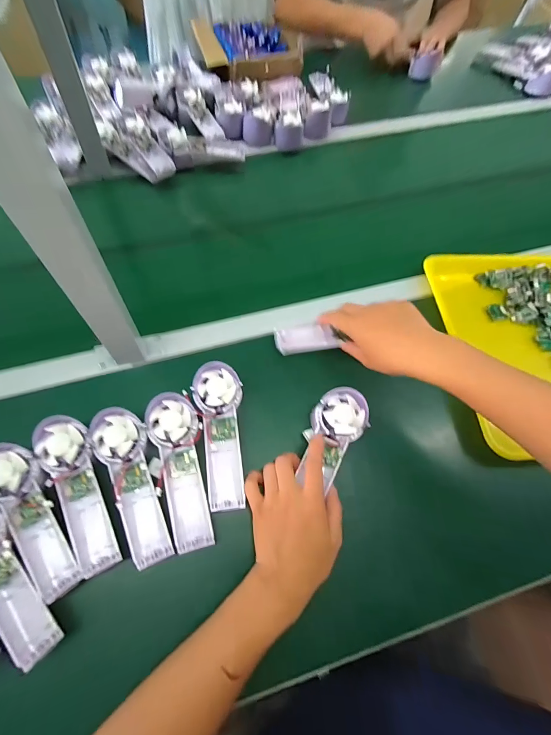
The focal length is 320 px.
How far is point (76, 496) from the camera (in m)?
0.35
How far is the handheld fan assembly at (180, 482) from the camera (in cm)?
38.1
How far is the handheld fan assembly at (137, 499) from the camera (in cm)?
37.4
